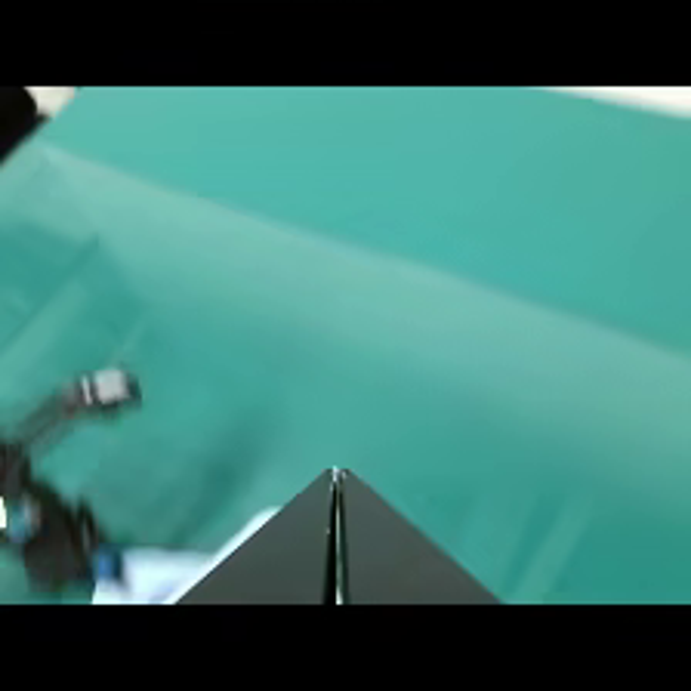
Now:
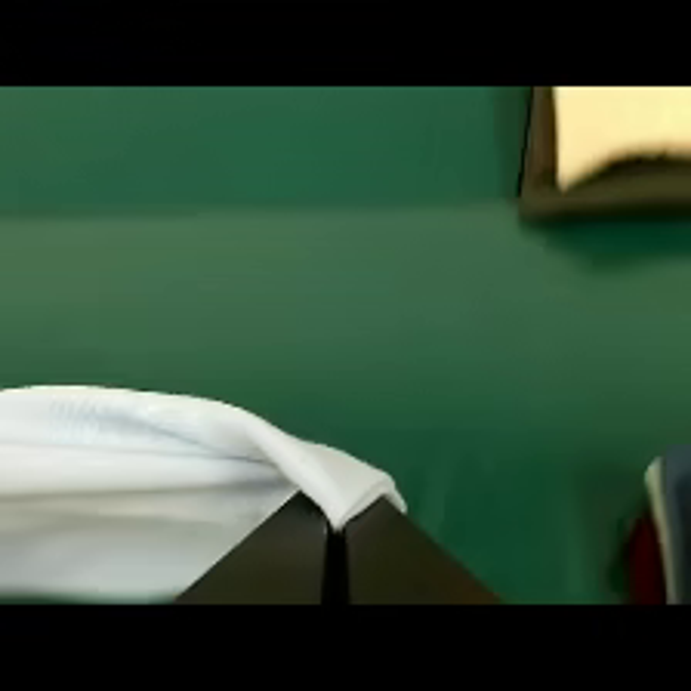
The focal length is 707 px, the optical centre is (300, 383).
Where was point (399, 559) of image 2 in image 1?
on the gripper
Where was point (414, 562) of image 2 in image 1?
on the gripper
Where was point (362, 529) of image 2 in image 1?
on the gripper
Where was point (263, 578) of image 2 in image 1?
on the gripper
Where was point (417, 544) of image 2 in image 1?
on the gripper
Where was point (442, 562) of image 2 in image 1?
on the gripper
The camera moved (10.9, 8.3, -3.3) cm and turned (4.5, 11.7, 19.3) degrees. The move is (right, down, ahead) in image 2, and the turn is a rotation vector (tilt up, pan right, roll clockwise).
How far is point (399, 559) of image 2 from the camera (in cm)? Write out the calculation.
Same point in image 1: it moves with the camera, so can't triangulate
Depth by eye ≈ 12.1 cm
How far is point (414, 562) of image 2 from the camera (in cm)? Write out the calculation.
Same point in image 1: it moves with the camera, so can't triangulate
Depth by eye ≈ 11.9 cm
